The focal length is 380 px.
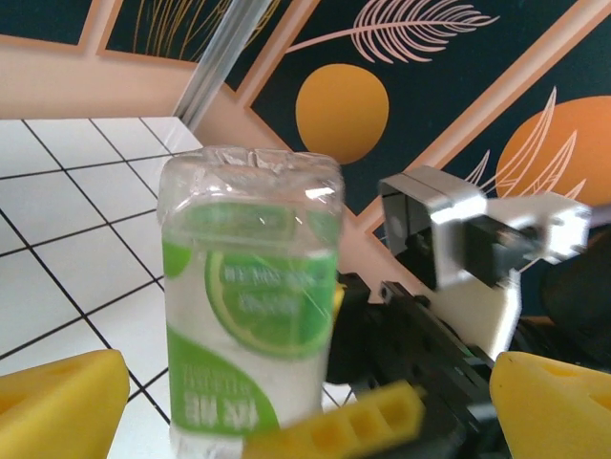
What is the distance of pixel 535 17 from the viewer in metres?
0.525

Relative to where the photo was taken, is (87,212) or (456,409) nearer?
(456,409)

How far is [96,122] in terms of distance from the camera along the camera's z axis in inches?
23.93

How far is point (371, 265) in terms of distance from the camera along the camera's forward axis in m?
0.742

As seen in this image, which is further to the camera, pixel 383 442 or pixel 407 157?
pixel 407 157

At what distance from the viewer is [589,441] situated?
0.209 feet

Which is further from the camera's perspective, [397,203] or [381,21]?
[381,21]

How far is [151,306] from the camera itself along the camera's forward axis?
1.504ft

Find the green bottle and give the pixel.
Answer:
(253, 307)

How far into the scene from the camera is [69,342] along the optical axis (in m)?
0.375

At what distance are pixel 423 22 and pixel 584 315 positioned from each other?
554mm

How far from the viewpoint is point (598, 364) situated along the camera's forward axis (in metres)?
0.174

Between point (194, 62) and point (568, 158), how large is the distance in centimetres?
66.1

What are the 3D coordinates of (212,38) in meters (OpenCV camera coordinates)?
(-0.171, -0.362, 0.704)

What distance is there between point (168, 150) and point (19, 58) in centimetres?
24.9

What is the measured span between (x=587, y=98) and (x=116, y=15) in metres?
0.672

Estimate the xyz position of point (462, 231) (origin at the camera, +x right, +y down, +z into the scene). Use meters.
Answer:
(0.060, 0.000, 0.143)

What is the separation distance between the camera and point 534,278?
62.1 cm
